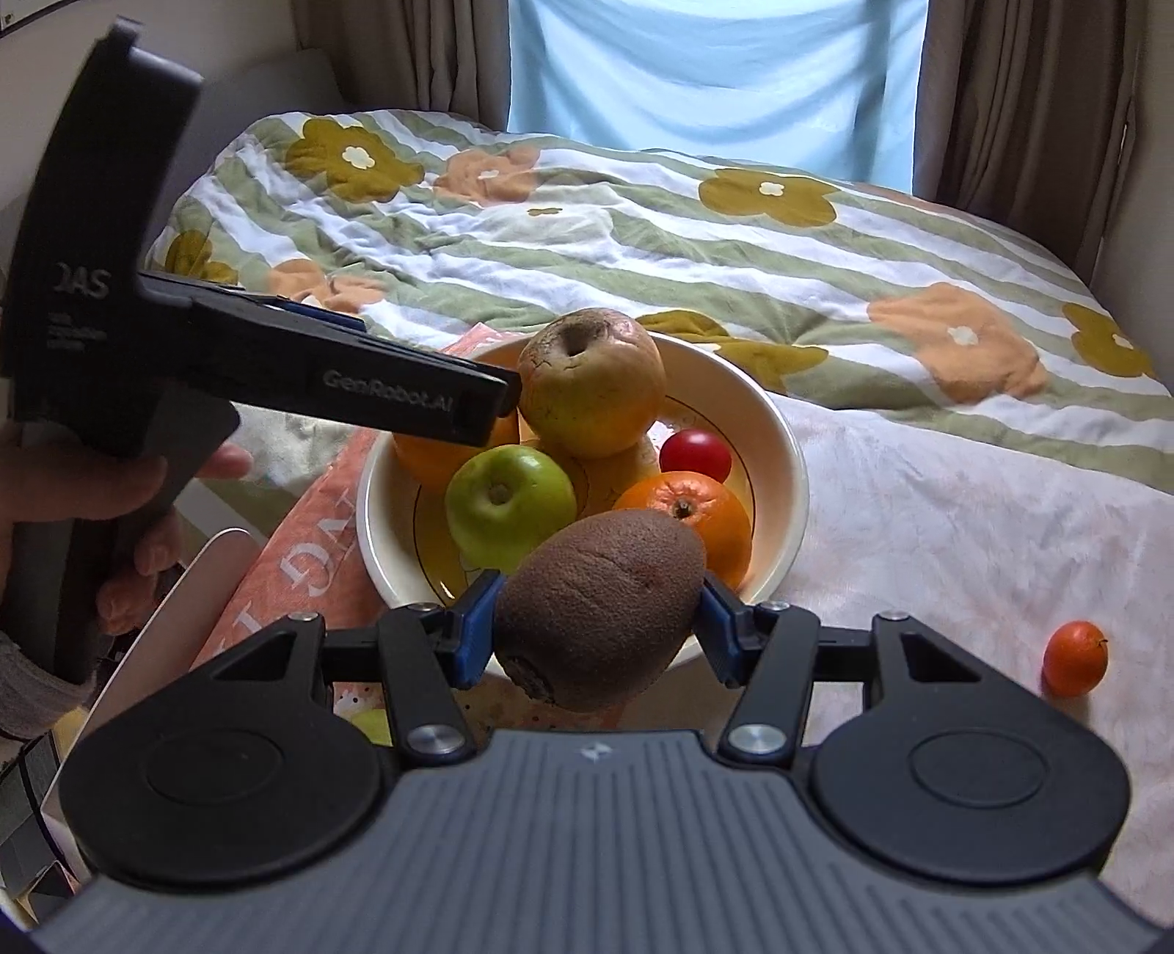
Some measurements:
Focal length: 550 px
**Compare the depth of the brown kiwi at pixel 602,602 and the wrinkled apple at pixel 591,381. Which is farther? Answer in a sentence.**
Checking the brown kiwi at pixel 602,602 against the wrinkled apple at pixel 591,381, the farther from the camera turns out to be the wrinkled apple.

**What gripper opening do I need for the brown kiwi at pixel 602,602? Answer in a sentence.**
For the brown kiwi at pixel 602,602, the width is 5.7 cm.

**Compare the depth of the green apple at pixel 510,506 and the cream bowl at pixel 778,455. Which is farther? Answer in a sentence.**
Comparing the cream bowl at pixel 778,455 and the green apple at pixel 510,506, the more distant object is the cream bowl.

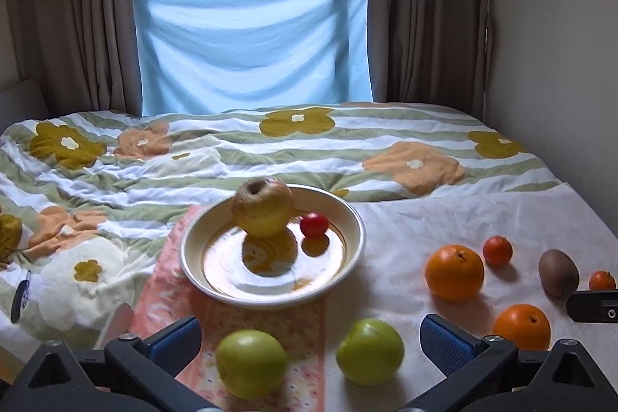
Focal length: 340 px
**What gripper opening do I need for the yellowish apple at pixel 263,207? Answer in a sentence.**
For the yellowish apple at pixel 263,207, the width is 7.1 cm.

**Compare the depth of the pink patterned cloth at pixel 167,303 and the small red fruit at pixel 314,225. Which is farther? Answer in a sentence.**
Comparing the small red fruit at pixel 314,225 and the pink patterned cloth at pixel 167,303, the more distant object is the small red fruit.

